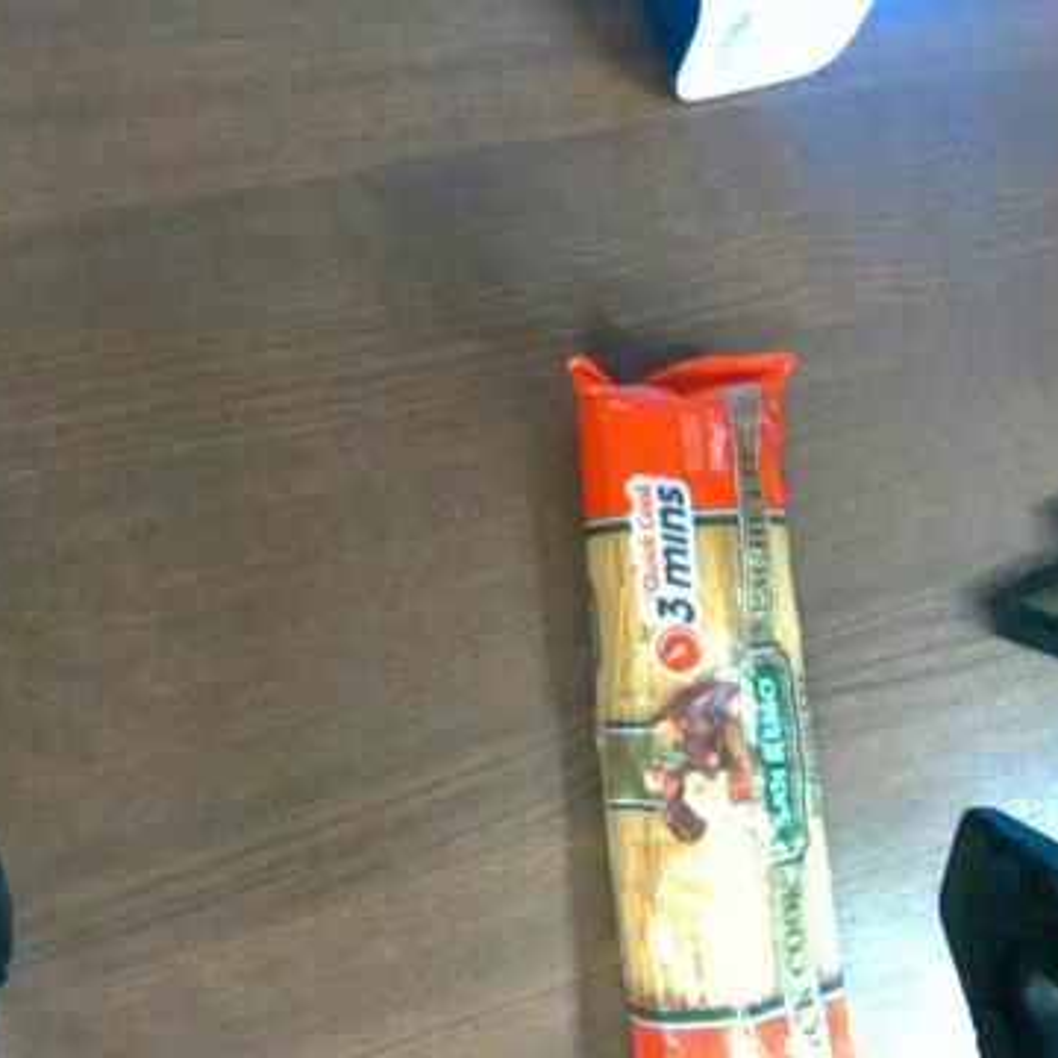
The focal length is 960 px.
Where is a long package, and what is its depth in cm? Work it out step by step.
Pixel: (703, 715)
Edges: (598, 716), (803, 699)
Span in pixels = sqrt((803 - 598)**2 + (716 - 699)**2) = 206 px
Actual span ~ 7.8 cm
Distance from the camera = focal length * actual span / span in pixels = 960 * 7.8 / 206 = 36.3 cm
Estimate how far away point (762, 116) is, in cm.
44.0
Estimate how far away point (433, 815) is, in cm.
36.5
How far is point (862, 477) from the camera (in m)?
0.422
